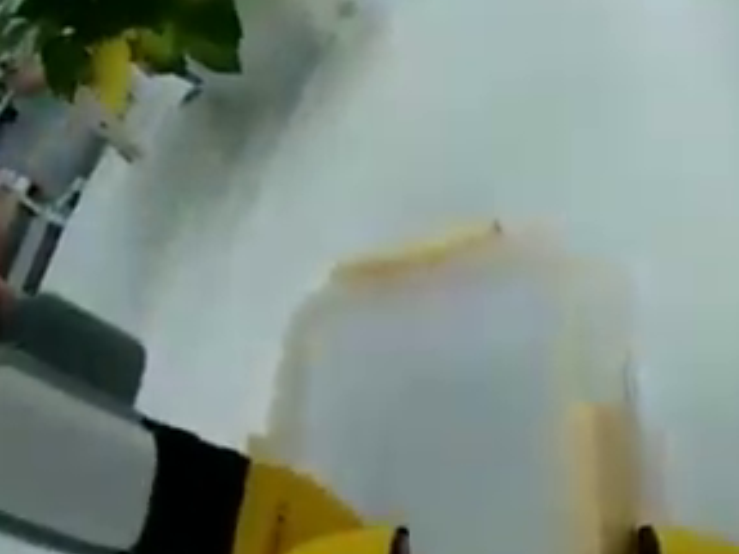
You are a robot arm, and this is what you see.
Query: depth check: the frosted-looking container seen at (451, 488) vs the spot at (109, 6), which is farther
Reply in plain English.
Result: Comparing the spot at (109, 6) and the frosted-looking container seen at (451, 488), the more distant object is the spot at (109, 6).
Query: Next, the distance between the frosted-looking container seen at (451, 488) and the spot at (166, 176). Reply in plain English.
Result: Taking depth into account, the frosted-looking container seen at (451, 488) and the spot at (166, 176) are 52.8 cm apart.
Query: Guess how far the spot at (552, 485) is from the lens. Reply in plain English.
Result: The spot at (552, 485) is at a depth of 17.8 cm.
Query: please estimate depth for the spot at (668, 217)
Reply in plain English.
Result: The camera is separated from the spot at (668, 217) by 19.8 cm.
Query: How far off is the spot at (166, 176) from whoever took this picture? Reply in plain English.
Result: The spot at (166, 176) is at a depth of 60.8 cm.
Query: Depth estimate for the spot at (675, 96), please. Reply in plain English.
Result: The spot at (675, 96) lies at roughly 22.4 cm from the camera.
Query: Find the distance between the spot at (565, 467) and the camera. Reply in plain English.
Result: The spot at (565, 467) is at a depth of 17.9 cm.
